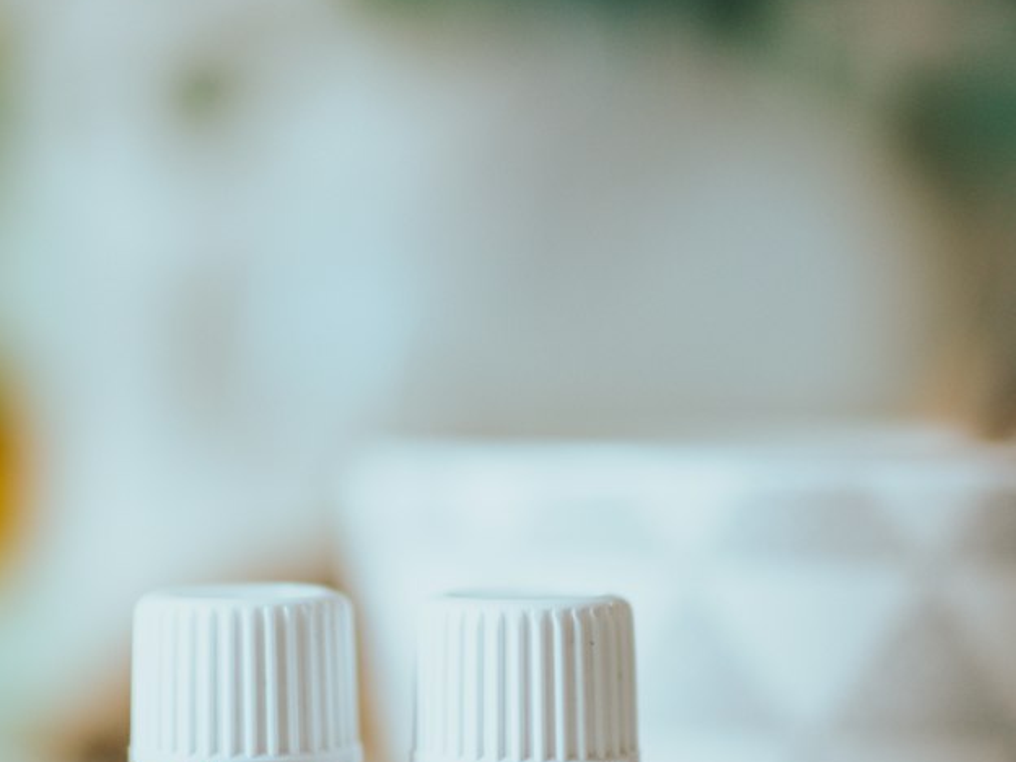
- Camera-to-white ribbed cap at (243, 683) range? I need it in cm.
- 28.9 centimeters
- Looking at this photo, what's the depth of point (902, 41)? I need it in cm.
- 51.1 centimeters
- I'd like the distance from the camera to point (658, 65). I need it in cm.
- 52.1 centimeters
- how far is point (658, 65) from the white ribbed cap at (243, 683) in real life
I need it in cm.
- 25.8 centimeters
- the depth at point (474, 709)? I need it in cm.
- 28.6 centimeters
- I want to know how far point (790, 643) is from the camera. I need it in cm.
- 34.7 centimeters
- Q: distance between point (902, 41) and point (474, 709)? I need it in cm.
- 25.9 centimeters
